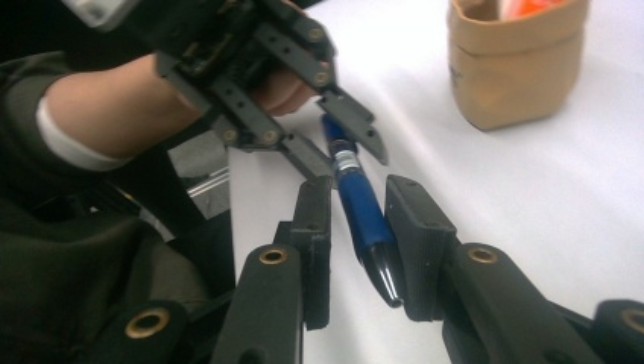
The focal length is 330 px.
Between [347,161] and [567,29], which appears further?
[567,29]

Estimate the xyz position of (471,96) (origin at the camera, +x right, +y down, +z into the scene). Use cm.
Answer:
(9.4, -5.4, 20.6)

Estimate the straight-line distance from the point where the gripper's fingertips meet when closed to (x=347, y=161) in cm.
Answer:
1.8

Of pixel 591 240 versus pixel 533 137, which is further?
pixel 533 137

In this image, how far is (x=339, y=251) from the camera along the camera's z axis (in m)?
0.20

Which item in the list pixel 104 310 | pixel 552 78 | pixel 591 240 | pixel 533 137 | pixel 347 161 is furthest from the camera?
pixel 104 310

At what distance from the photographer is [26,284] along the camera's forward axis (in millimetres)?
225

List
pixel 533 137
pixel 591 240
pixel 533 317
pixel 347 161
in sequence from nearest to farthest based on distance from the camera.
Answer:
pixel 533 317, pixel 347 161, pixel 591 240, pixel 533 137

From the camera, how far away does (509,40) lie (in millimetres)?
167

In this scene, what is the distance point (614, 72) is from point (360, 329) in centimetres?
23.3

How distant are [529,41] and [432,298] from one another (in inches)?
6.18

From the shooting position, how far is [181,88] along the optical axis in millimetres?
176

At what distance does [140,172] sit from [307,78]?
1.212 feet

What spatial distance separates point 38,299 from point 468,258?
0.29 meters

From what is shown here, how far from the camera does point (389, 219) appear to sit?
0.295 ft

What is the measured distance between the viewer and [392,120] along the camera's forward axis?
0.26m

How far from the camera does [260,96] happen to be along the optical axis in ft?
0.68

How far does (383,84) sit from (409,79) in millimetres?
23

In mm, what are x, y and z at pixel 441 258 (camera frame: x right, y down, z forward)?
(26, 17, 71)

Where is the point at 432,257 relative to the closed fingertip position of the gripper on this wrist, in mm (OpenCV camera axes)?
(15, 10, -41)

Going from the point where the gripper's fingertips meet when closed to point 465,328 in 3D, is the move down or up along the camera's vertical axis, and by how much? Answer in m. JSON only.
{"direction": "down", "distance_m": 0.021}

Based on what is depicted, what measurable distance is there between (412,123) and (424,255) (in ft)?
0.64

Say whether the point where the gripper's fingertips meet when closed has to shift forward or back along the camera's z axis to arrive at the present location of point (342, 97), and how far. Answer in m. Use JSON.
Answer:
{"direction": "forward", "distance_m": 0.045}

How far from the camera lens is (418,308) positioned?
74mm

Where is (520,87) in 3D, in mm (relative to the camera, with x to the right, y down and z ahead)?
(114, -54, 188)

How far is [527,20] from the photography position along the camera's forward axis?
158mm
